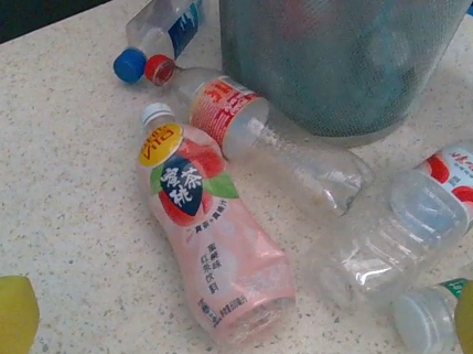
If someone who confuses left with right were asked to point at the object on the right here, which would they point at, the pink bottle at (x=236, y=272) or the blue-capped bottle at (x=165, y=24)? the blue-capped bottle
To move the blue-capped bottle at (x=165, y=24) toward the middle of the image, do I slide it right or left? right
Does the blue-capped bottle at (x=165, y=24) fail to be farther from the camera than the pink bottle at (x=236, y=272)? no
